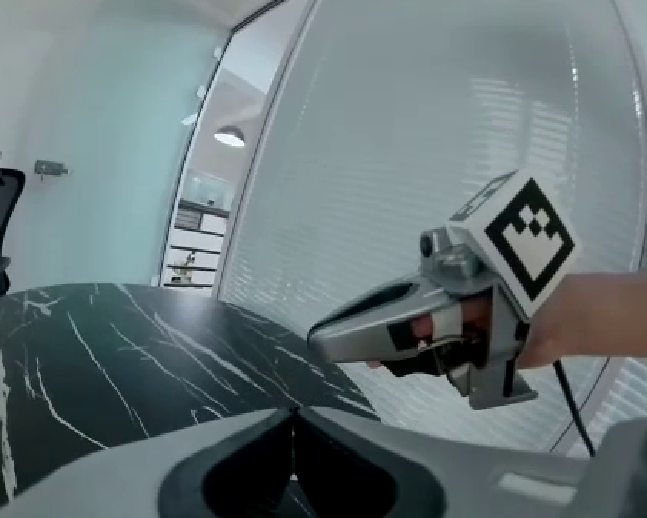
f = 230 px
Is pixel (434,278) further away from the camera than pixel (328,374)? no
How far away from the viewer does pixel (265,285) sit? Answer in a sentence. Measured from the camera, pixel (265,285) is 741mm away.
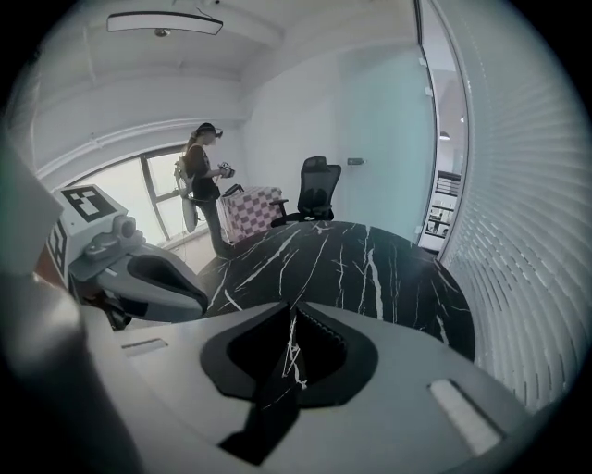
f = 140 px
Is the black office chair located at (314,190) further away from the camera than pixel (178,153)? no
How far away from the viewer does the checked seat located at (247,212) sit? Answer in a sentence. Measured from the camera, the checked seat located at (247,212) is 1430mm away.
